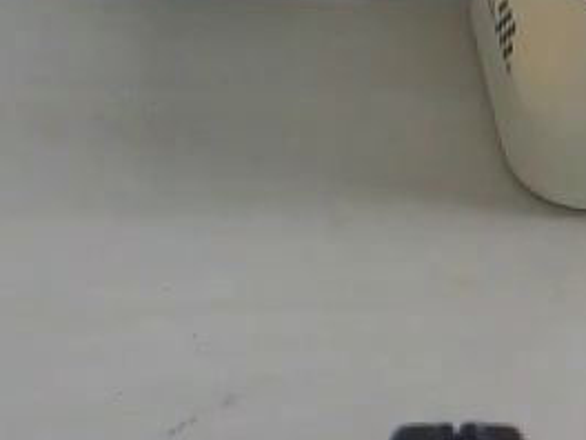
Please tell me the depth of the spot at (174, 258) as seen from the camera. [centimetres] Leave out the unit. 58.1
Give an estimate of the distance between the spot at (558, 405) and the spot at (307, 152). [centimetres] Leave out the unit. 21.9
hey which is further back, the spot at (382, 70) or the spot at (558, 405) spot at (382, 70)
